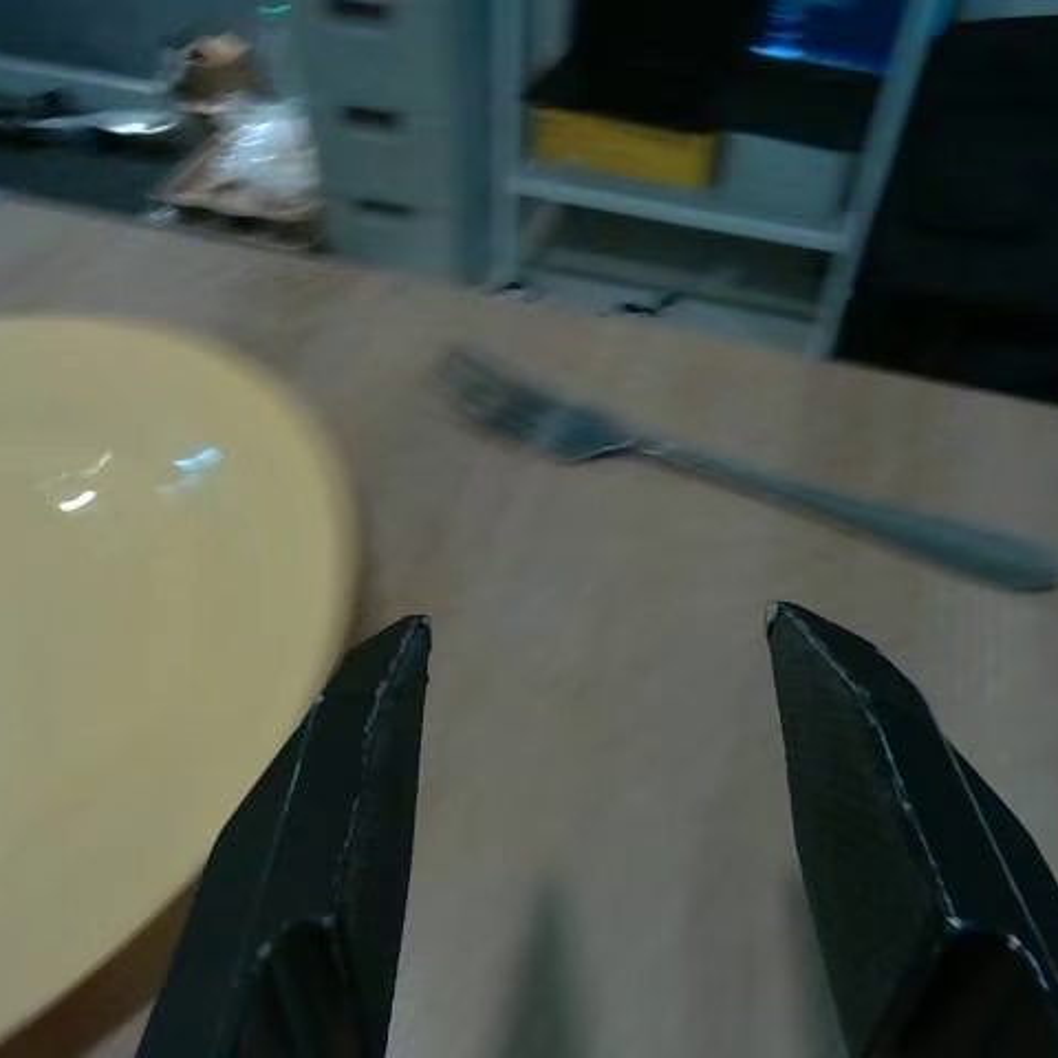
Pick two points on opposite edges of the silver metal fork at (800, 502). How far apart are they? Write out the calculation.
Actual size ≈ 17.7 cm
Endpoints: (438, 379), (1054, 589)
Apparent size = √((1054 - 438)² + (589 - 379)²) = 651 px
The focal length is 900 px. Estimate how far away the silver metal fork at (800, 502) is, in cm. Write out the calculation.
Distance = focal length · actual size / apparent size = 900 · 17.7 / 651 = 24.5 cm
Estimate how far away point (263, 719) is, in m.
0.184
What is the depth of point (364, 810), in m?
0.075
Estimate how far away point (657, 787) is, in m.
0.187
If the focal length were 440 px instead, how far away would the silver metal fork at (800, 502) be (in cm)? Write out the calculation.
Distance = focal length · actual size / apparent size = 440 · 17.7 / 651 = 12.0 cm
